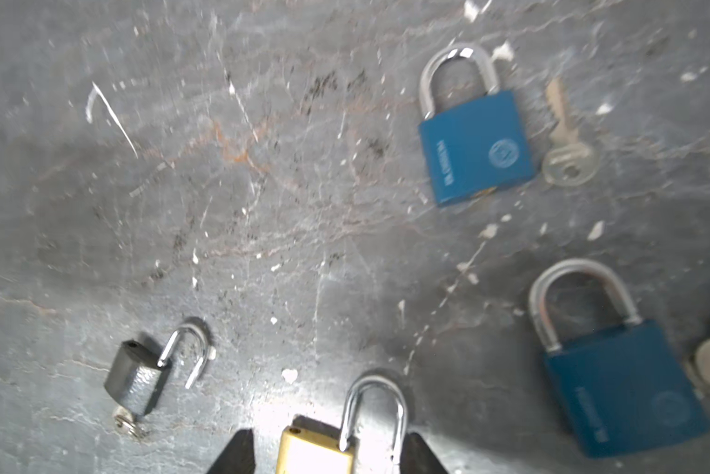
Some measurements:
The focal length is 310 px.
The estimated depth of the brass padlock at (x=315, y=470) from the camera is 14.2 centimetres.
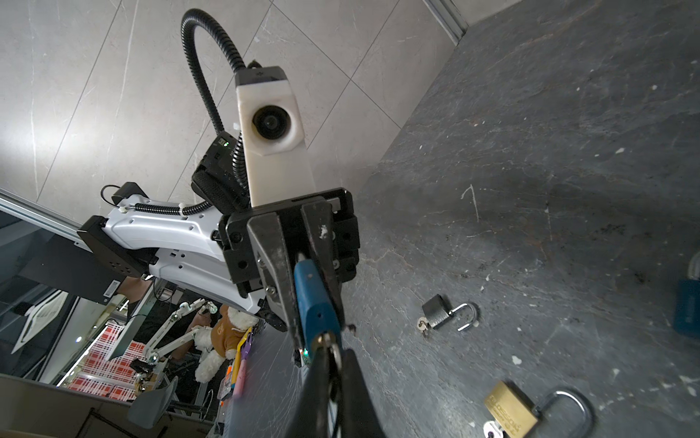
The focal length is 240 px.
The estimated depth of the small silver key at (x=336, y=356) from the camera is 8.5 centimetres.
